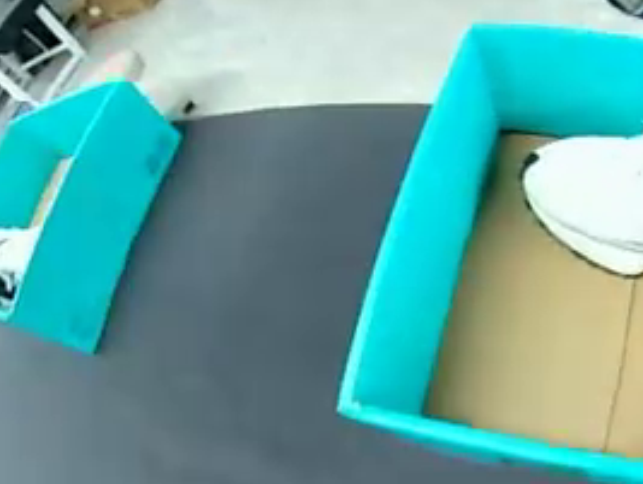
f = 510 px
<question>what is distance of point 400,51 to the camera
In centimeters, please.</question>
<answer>approx. 175.5 cm</answer>
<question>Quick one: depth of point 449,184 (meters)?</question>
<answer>approx. 0.361 m</answer>
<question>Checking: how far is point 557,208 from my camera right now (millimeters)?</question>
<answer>approx. 350 mm</answer>
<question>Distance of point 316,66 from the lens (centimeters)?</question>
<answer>approx. 190.5 cm</answer>
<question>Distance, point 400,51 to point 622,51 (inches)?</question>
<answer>approx. 60.8 in</answer>
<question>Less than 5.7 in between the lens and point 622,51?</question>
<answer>no</answer>
